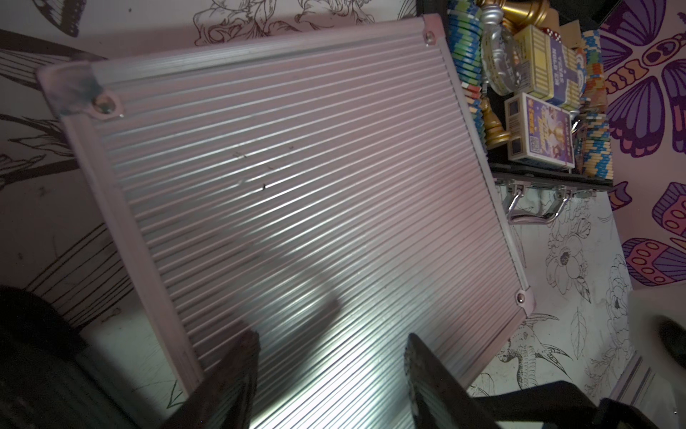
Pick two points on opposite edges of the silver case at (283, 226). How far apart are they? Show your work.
Real size ≈ 20.7 cm
Opposite edges: (131, 279), (485, 157)
Size in the image = √((485 - 131)² + (279 - 157)²) = 374 px
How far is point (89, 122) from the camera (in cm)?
8.4
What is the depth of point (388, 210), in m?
0.132
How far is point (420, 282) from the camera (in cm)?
13.6
